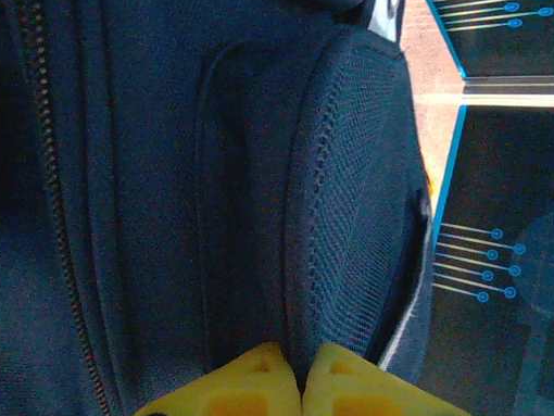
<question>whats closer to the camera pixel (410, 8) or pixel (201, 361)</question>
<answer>pixel (201, 361)</answer>
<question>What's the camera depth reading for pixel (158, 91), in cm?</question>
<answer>9.1 cm</answer>
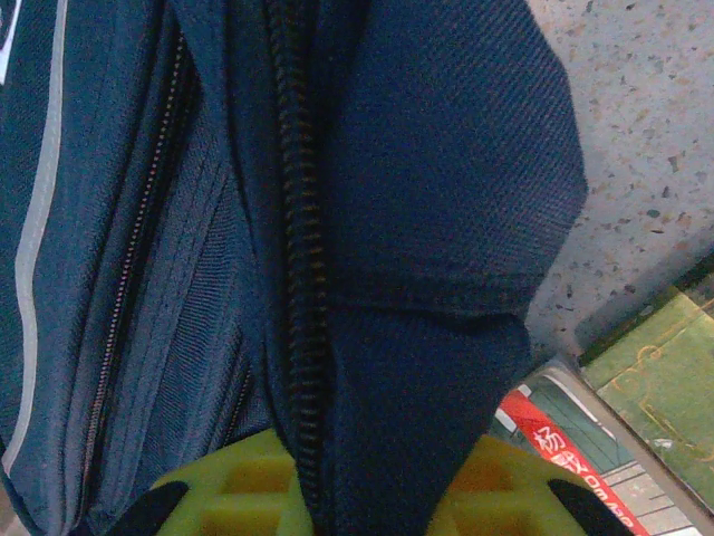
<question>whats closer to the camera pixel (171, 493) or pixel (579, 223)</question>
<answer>pixel (171, 493)</answer>
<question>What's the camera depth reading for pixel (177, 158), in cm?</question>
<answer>9.6 cm</answer>
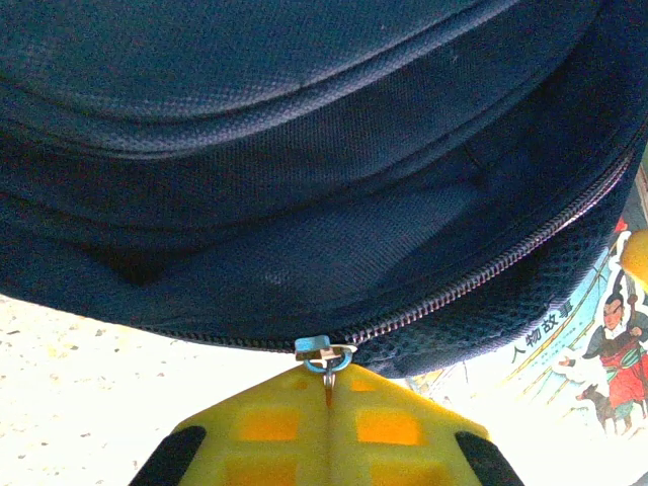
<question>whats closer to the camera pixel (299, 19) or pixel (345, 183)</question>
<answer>pixel (299, 19)</answer>
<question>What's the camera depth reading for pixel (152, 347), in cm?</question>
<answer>14.3 cm</answer>
